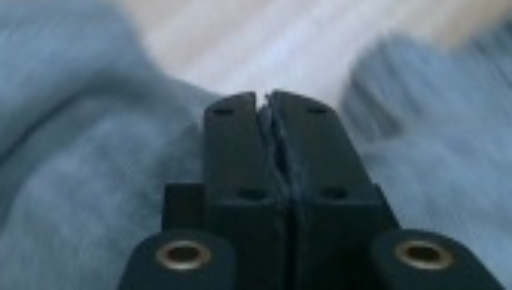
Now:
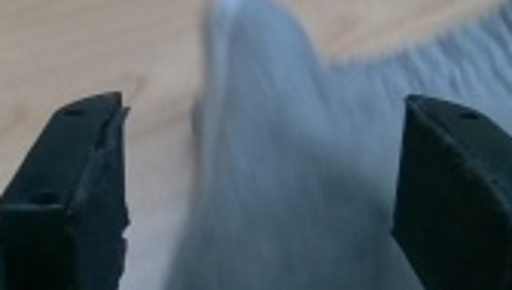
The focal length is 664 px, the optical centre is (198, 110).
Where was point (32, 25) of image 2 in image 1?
out of view
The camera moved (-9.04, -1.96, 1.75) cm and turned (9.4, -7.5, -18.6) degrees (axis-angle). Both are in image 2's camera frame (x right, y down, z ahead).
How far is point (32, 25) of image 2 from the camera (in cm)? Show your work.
In image 1: out of view, so can't triangulate
Estimated depth ≈ 25.3 cm
